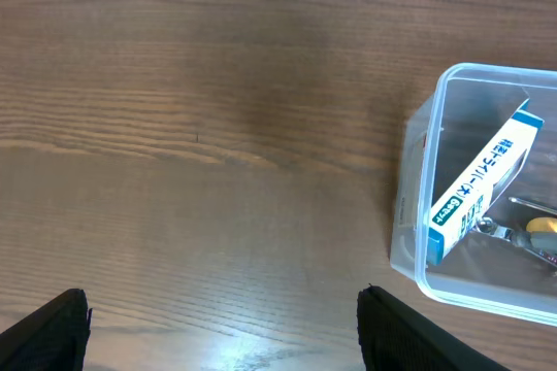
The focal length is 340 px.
Horizontally, the container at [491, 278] is offset from the gripper to the right.
The axial distance from the jaws to the container is 0.184 m.
